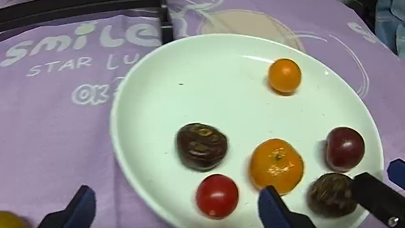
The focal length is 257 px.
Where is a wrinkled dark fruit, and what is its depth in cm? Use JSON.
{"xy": [201, 146], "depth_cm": 18.9}
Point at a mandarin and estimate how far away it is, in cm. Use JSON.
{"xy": [277, 165], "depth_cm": 17.0}
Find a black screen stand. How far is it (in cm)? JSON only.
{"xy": [51, 14], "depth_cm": 34.3}
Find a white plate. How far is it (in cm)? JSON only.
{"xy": [218, 89], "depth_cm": 27.1}
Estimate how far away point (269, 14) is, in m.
0.381
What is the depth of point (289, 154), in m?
0.173
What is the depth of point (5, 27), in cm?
33.6
